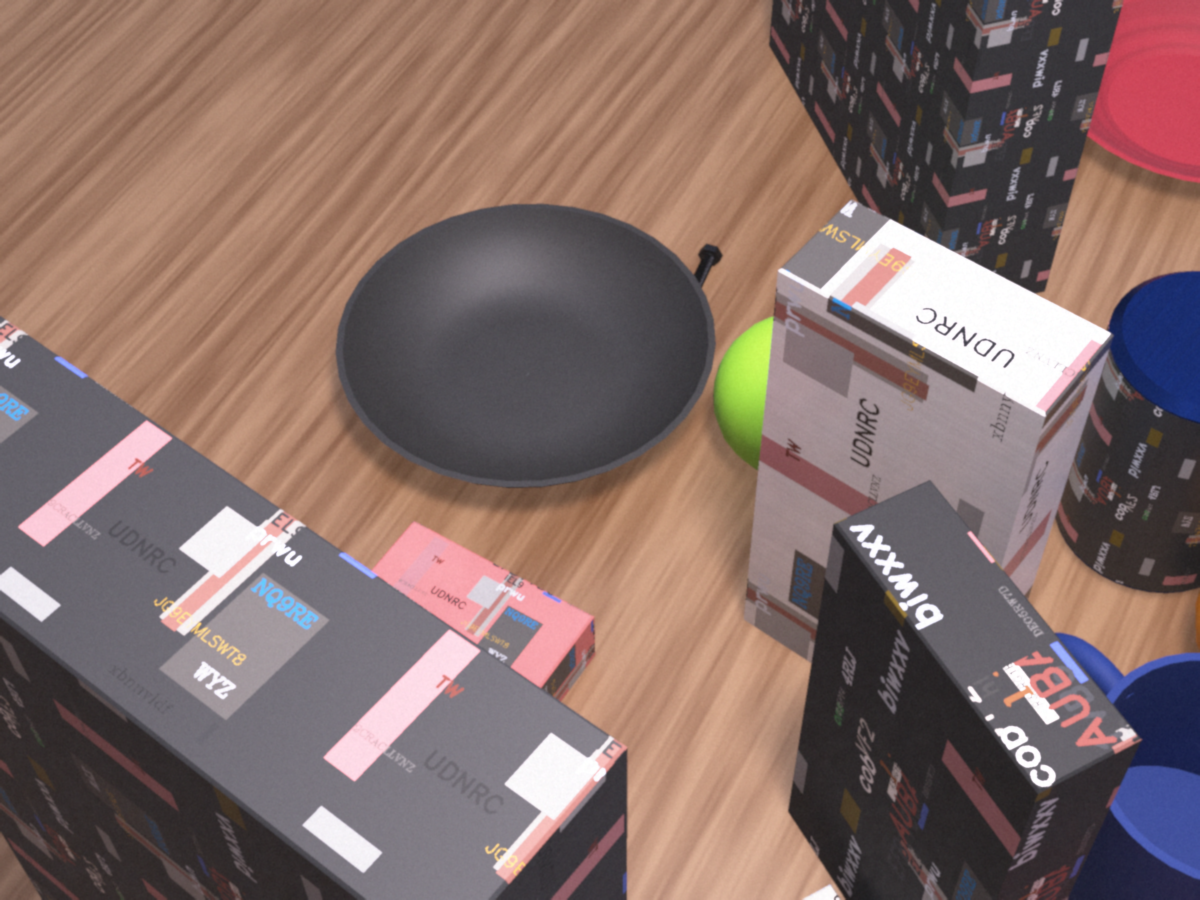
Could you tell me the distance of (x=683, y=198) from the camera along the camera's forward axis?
830mm

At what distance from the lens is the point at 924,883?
0.54 metres

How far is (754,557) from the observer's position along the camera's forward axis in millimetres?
649

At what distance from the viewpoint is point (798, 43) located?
85.4 cm

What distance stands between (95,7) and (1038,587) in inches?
22.33

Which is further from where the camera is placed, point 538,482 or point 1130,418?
point 538,482

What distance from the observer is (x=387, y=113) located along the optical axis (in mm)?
869

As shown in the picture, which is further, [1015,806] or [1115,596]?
[1115,596]

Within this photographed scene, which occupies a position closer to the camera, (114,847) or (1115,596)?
(114,847)

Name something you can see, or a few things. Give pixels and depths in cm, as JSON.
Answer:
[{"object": "box", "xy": [908, 406], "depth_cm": 53.4}, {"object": "bowl", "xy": [525, 345], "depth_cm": 76.8}]

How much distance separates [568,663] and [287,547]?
0.29 meters

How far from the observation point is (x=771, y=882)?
2.026ft

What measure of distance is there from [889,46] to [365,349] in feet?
0.83

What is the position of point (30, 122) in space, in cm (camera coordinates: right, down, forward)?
(-27.9, -16.0, 86.8)

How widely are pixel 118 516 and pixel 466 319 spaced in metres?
0.41

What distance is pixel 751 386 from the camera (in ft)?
2.26

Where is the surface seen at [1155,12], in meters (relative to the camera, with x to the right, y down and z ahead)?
(0.278, -0.219, 0.887)

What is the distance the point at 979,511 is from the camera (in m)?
0.54
